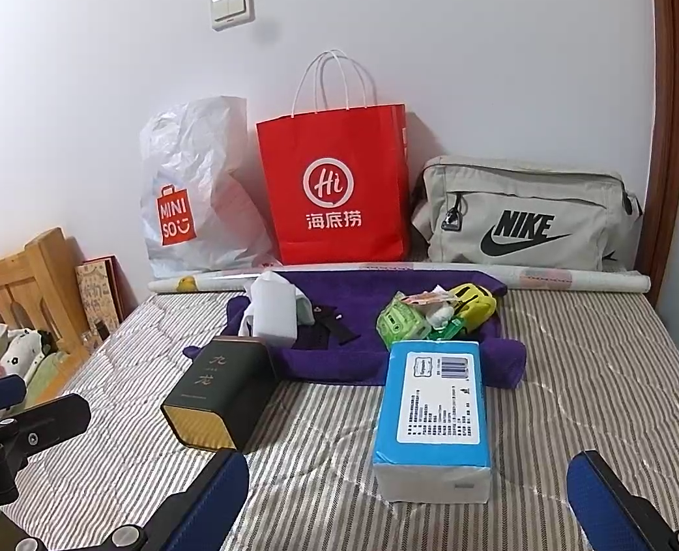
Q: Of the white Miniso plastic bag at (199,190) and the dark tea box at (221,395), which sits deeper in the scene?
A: the white Miniso plastic bag
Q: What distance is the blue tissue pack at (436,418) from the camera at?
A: around 11.7 inches
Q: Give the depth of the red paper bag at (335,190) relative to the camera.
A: around 25.7 inches
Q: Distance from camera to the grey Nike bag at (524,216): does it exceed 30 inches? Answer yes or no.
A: no
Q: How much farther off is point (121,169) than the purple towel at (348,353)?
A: around 16.9 inches
